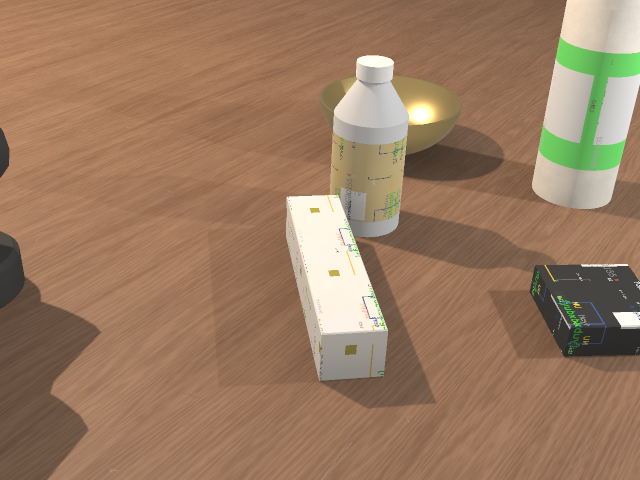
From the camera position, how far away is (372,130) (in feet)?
2.154

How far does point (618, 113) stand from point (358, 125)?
0.243 metres

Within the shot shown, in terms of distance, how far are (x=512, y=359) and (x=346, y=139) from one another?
0.734ft

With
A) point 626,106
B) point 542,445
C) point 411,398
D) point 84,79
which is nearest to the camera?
point 542,445

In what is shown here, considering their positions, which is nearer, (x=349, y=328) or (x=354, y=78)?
(x=349, y=328)

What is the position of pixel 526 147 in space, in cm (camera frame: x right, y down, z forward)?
(22.5, -10.1, 88.7)

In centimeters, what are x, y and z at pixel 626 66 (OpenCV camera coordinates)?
(26.3, -14.9, 69.9)

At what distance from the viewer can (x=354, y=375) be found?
544 mm

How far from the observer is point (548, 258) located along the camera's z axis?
0.689 metres

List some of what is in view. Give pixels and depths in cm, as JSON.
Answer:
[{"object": "bottle", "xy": [370, 149], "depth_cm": 66.5}]

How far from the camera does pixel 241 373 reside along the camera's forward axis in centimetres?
54.6

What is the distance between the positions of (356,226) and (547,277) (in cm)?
17.0

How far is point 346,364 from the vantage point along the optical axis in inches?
21.17

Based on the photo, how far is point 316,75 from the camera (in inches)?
41.74

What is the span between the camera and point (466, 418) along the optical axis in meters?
0.517

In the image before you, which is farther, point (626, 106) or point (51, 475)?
point (626, 106)

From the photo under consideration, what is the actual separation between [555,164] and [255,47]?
0.539 m

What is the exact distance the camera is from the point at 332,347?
529 millimetres
